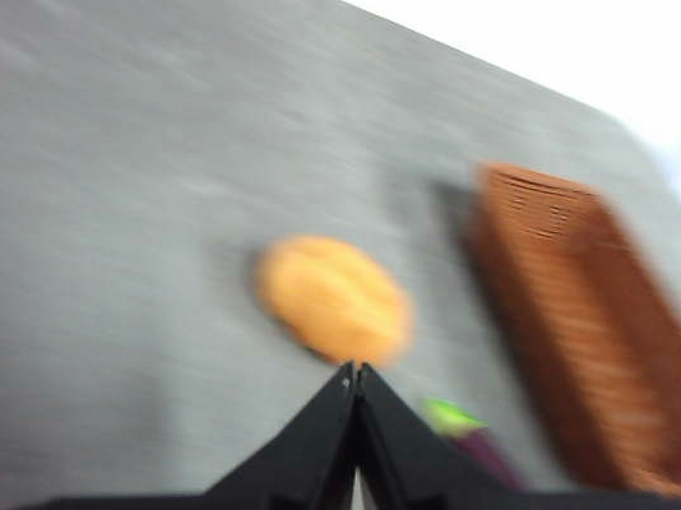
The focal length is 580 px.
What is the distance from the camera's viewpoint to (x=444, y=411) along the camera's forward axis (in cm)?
35.9

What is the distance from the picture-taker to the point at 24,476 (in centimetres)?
23.2

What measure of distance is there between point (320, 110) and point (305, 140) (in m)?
0.059

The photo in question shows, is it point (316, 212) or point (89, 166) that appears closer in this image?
point (89, 166)

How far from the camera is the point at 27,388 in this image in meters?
0.253

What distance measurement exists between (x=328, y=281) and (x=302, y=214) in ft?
0.372

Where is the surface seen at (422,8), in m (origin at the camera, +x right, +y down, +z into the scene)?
(0.108, -0.323, 0.764)

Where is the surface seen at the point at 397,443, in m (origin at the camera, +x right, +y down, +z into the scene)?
(0.009, 0.030, 0.092)

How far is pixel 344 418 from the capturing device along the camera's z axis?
105 millimetres

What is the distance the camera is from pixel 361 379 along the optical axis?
0.394 ft

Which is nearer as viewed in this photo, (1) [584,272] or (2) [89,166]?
(2) [89,166]

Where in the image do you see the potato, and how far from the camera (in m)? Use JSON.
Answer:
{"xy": [334, 298], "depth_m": 0.317}

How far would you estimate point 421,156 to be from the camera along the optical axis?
0.574 meters

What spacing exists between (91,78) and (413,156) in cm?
29.1

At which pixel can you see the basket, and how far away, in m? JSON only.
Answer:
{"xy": [588, 329], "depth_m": 0.507}

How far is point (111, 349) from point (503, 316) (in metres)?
0.300

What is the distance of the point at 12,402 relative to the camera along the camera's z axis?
0.810 ft

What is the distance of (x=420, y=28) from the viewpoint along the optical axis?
2.592ft

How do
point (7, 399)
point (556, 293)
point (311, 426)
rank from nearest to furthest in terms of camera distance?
point (311, 426) → point (7, 399) → point (556, 293)
